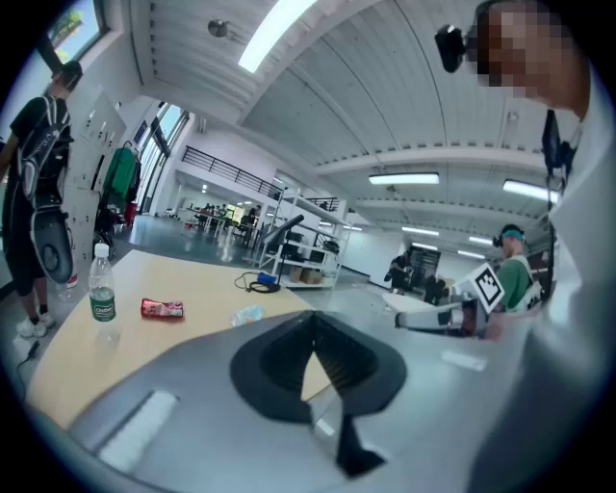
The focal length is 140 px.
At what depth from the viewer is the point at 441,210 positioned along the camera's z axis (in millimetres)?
2650

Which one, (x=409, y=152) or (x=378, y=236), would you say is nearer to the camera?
(x=409, y=152)

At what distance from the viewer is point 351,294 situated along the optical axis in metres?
3.84

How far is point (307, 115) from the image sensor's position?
167.4 centimetres

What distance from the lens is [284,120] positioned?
1.88m

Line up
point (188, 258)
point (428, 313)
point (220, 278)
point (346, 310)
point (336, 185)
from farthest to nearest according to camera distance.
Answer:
point (336, 185)
point (346, 310)
point (188, 258)
point (220, 278)
point (428, 313)

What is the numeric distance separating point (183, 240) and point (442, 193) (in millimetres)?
5930

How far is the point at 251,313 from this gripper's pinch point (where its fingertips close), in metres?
0.48

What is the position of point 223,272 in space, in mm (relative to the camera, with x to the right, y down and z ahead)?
(-563, 204, 853)

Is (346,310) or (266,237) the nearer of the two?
(266,237)

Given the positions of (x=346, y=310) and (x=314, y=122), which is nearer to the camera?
(x=314, y=122)

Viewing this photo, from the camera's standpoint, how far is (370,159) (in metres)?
2.15

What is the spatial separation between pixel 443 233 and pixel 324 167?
4.14m

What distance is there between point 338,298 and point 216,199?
18.421ft

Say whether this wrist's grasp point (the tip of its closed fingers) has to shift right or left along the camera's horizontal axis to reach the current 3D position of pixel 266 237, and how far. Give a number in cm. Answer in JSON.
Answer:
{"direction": "left", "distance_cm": 25.6}

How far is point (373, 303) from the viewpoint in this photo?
346.3 centimetres

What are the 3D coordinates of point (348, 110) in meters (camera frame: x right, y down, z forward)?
(0.485, -1.639, 1.418)

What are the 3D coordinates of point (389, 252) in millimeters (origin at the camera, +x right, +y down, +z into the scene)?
(2730, 411, 4626)

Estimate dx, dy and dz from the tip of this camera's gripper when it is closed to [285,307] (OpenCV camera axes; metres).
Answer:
(-0.133, 0.286, 0.580)

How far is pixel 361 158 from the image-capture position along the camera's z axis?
2.27 meters

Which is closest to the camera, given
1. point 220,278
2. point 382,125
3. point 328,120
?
point 220,278

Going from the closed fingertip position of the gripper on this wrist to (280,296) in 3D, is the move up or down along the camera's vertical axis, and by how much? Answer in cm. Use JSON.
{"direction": "down", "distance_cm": 26.9}

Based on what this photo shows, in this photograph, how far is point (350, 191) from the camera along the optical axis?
384.4cm

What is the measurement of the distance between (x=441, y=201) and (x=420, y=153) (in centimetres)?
178.4

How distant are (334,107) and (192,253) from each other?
11.306 ft

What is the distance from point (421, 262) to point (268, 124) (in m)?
6.10

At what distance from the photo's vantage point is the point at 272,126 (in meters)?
2.06
